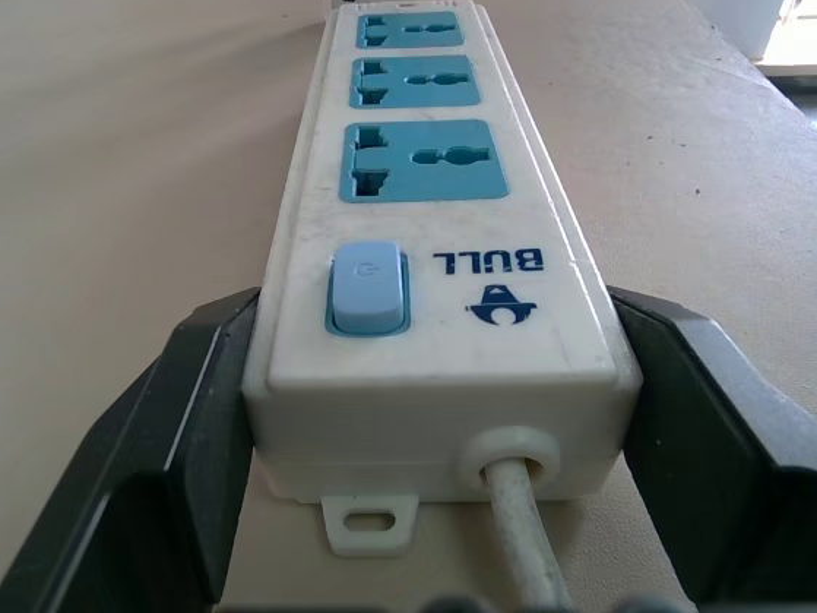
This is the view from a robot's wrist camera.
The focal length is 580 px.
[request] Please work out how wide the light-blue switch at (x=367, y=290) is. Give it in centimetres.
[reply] The light-blue switch at (x=367, y=290) has a width of 1.1 centimetres.
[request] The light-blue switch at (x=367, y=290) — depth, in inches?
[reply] The light-blue switch at (x=367, y=290) is at a depth of 3.4 inches.
